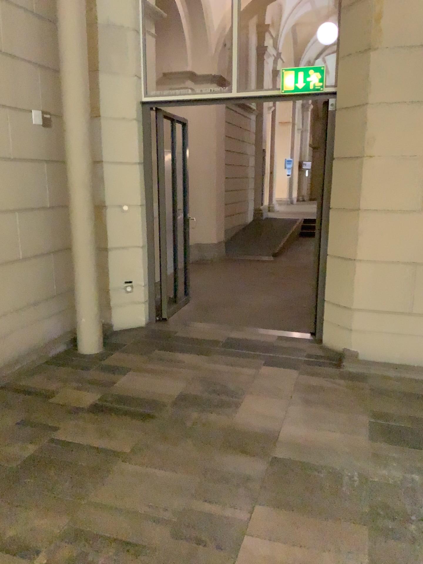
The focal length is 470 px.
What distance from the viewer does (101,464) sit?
246 centimetres

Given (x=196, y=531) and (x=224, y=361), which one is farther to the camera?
(x=224, y=361)

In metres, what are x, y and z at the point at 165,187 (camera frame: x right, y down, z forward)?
(-0.48, -0.94, 4.73)

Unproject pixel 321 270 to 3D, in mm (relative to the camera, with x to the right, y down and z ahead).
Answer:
(999, -85, 4289)

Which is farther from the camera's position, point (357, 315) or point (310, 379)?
point (357, 315)

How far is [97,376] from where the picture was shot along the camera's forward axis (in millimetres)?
3561

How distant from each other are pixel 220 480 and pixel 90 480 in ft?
2.12

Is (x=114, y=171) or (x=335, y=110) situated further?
(x=114, y=171)

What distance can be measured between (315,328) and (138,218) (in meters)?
1.96

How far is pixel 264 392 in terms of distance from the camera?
332cm

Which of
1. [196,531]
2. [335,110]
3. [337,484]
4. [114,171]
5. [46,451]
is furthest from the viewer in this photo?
[114,171]

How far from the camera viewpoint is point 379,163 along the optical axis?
11.7ft

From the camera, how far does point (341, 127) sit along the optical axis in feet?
12.4

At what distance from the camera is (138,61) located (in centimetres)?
432

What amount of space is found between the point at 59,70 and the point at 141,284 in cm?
203

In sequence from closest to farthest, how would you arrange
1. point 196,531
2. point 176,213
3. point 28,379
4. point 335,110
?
point 196,531, point 28,379, point 335,110, point 176,213

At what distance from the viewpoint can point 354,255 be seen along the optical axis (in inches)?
149

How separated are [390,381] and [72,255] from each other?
2.83 meters

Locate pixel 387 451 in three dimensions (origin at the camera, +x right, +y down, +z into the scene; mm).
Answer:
(963, 941, 2576)

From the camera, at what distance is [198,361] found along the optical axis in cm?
388

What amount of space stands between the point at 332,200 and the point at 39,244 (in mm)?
2525

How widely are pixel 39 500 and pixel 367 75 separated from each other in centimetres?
346

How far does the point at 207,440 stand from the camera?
270cm
